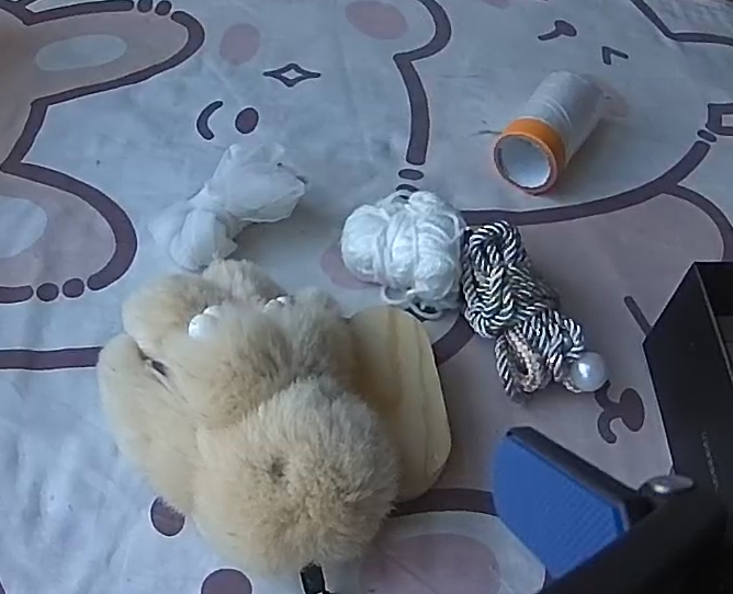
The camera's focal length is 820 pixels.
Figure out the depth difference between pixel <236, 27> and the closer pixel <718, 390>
Approximately 21.9 centimeters

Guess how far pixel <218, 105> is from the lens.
Approximately 51.0 centimeters

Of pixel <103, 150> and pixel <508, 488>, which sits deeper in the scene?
Pixel <103, 150>

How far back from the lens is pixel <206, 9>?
Approximately 57.4 centimeters

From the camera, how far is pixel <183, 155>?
Approximately 48.1 centimeters

